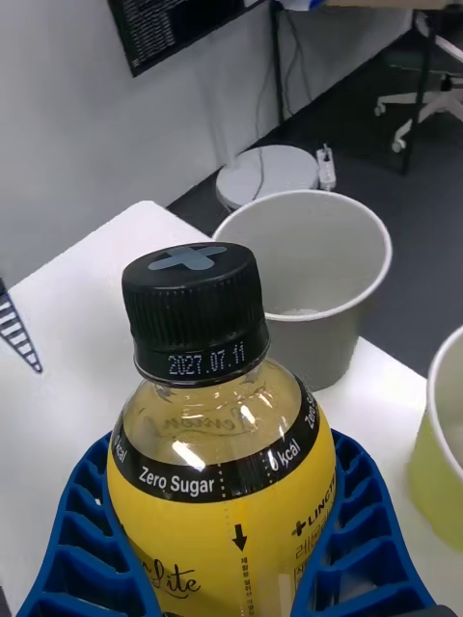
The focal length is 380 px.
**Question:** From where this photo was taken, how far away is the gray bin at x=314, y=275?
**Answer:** 0.59 m.

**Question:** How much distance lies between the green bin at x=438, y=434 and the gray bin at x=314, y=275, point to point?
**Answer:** 0.34 m.

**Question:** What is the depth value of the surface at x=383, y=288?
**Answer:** 1.51 m.

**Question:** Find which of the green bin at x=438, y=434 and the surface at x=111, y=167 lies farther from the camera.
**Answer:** The surface at x=111, y=167.

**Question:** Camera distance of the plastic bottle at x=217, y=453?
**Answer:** 0.10 m.

